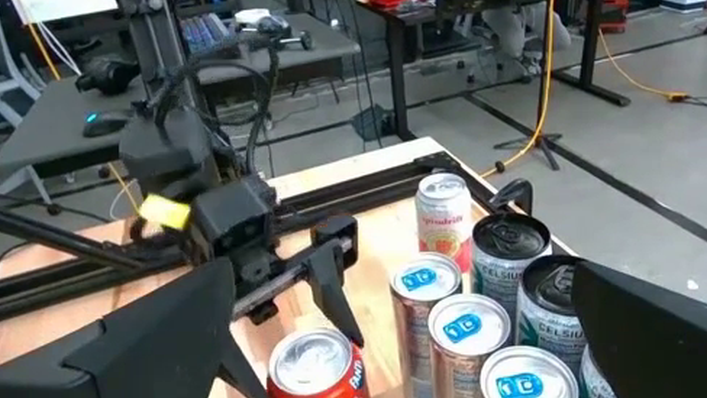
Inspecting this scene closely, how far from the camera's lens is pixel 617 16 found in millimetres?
3961

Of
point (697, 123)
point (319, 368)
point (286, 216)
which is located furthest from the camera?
point (697, 123)

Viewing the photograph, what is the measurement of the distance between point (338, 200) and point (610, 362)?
67.6 centimetres

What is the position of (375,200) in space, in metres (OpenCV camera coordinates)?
(0.037, 0.002, 0.750)

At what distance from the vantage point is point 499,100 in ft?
10.526

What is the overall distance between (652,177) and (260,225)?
93.89 inches

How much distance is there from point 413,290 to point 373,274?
0.933 feet

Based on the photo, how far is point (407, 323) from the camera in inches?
13.43

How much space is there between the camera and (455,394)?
11.67 inches

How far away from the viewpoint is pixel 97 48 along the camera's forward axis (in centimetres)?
288.5

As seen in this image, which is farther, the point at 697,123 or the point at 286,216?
the point at 697,123

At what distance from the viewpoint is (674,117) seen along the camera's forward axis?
2.668 meters

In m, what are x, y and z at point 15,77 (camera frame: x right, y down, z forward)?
(-1.737, -0.626, 2.452)

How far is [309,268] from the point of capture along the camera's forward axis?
35.2cm

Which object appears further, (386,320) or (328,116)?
(328,116)

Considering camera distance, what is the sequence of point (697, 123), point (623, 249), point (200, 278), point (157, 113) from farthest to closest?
point (697, 123) > point (623, 249) > point (157, 113) > point (200, 278)

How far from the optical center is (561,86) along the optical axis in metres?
3.309

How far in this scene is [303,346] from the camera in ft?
1.026

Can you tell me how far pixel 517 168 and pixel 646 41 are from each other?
8.038 ft

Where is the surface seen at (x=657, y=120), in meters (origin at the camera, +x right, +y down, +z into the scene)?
(1.783, -0.459, 2.664)

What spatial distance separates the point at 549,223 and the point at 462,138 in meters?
0.940

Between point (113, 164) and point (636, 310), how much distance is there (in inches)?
121.13

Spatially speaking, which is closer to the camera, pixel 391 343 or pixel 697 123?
pixel 391 343
